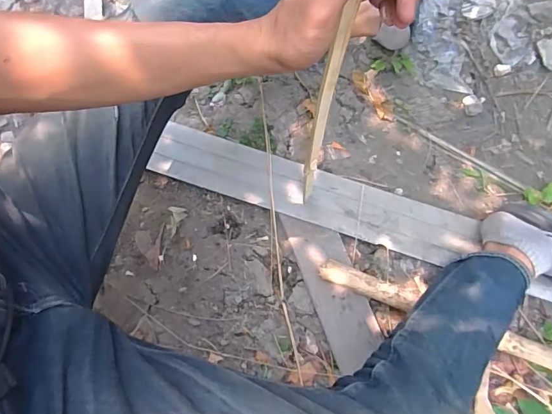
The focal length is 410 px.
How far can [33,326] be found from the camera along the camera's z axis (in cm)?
40.4

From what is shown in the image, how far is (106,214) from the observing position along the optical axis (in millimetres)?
508

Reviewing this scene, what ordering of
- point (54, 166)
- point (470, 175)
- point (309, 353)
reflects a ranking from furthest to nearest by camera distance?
1. point (470, 175)
2. point (309, 353)
3. point (54, 166)

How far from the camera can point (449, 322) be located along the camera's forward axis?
57.2 centimetres

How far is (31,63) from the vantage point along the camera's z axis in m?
0.303

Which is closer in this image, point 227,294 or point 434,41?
point 227,294

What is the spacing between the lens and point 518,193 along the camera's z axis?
82.2 cm

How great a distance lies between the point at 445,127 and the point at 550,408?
0.529m

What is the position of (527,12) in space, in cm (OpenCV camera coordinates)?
(53.9, -41.8, 89.8)

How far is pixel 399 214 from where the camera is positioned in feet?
2.668

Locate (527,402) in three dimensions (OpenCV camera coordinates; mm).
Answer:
(427, 334, 743)

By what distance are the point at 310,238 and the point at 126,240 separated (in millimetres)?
353

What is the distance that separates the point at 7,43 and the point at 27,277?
0.827ft

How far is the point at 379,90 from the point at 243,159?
1.087 ft

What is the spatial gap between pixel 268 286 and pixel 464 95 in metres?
0.564

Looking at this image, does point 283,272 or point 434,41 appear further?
point 434,41

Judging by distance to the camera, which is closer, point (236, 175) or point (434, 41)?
point (236, 175)

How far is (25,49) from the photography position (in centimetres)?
29.8

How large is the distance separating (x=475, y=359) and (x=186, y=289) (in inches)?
18.36

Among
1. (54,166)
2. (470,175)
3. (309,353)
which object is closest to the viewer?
(54,166)

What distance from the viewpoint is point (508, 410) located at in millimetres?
749

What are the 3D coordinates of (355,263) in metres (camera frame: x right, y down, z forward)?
(0.150, 0.108, 0.798)

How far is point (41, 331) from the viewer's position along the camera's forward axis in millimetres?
404
